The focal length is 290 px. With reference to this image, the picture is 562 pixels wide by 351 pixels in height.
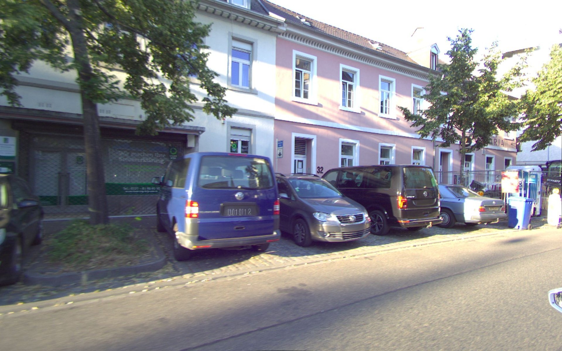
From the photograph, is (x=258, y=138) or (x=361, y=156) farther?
(x=361, y=156)

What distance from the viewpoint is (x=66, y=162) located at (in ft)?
33.3

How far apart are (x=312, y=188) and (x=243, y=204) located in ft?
12.9

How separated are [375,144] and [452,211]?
795 centimetres

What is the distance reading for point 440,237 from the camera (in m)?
7.70

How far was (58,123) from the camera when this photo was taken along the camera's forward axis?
9316 mm

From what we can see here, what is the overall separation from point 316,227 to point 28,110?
8.41 meters

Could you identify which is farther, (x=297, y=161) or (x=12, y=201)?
(x=297, y=161)

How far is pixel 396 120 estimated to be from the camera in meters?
17.7

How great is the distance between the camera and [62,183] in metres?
9.93

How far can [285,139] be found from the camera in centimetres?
1371

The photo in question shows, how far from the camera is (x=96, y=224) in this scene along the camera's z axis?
5689mm

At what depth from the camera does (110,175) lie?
425 inches

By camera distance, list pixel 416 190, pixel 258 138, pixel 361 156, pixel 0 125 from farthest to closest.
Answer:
pixel 361 156, pixel 258 138, pixel 0 125, pixel 416 190

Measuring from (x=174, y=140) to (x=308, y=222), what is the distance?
7.19 metres

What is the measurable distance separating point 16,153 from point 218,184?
320 inches

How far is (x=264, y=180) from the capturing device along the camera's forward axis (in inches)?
215

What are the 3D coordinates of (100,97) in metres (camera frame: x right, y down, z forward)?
(-3.65, -1.53, 5.74)

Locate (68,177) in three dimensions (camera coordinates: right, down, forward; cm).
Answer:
(-756, -1, 1015)

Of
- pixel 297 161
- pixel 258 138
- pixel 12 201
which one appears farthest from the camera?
pixel 297 161

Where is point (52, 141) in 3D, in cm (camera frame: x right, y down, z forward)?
(-795, -120, 994)

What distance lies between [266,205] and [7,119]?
8.98 meters

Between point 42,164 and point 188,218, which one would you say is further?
point 42,164
